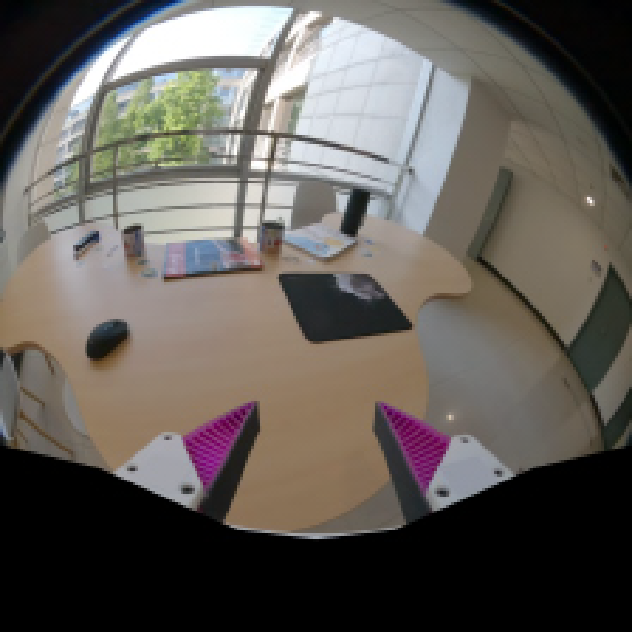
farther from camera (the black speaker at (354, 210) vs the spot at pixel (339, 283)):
the black speaker at (354, 210)
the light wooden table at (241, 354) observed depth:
16.7 in
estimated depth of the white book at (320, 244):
33.0 in
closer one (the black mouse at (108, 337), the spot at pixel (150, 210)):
the black mouse at (108, 337)
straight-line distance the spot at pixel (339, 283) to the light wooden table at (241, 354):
14.2 in
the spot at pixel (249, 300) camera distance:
21.3 in
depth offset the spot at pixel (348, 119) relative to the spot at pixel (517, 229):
-53.8 in
